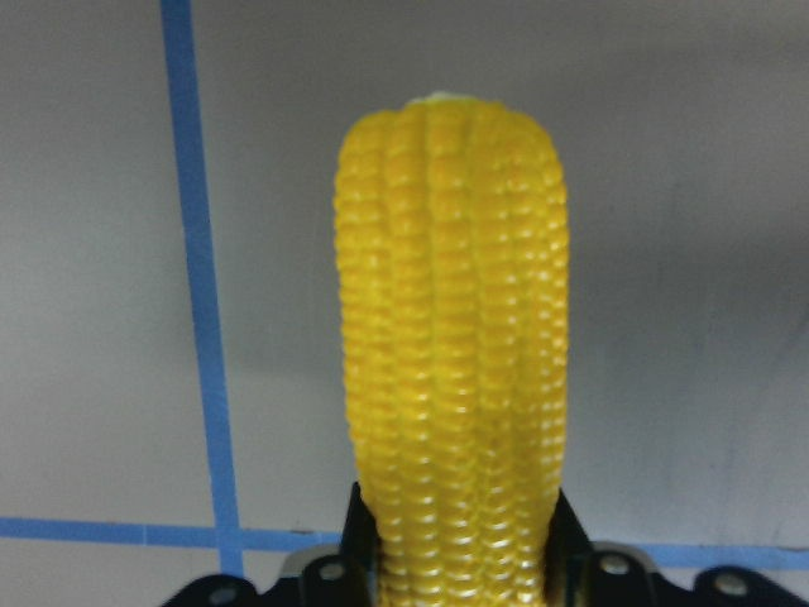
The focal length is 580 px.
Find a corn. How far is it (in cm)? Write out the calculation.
Pixel: (450, 224)
Opposite edges: (344, 351), (565, 351)
Size in pixels = 565 - 344 = 221 px
Real size ≈ 4.6 cm
Depth = focal length * real size / size in pixels = 580 * 4.6 / 221 = 12.1 cm
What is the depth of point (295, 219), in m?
0.199
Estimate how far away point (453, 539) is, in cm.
12.3
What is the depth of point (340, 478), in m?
0.222
